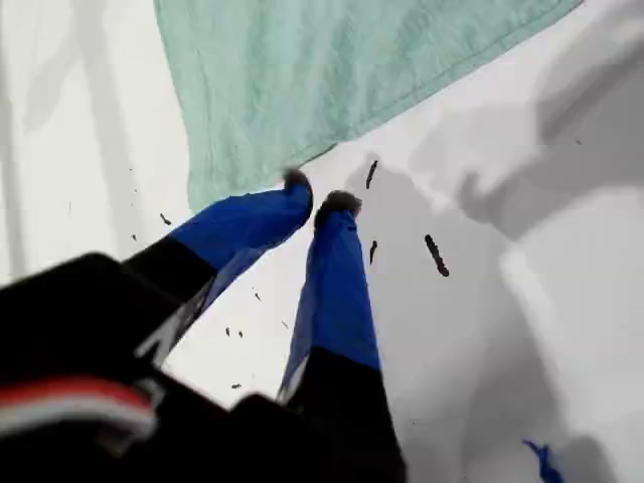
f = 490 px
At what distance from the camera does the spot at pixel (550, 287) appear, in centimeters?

Around 14.0 centimeters.

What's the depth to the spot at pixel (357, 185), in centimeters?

Around 17.4 centimeters.

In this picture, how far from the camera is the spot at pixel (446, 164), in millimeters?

Around 154 millimeters.

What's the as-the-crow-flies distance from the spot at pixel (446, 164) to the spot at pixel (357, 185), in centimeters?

Around 3.3 centimeters.

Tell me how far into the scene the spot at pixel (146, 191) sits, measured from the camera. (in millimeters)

Around 274 millimeters.

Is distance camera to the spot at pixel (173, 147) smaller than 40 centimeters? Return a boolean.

True

